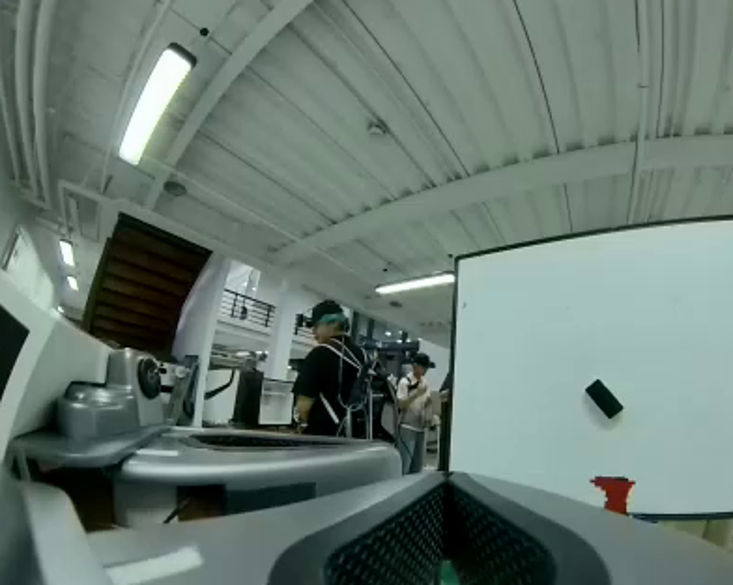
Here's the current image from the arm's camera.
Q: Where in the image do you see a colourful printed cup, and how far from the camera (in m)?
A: Not in the image.
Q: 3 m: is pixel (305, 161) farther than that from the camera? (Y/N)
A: N.
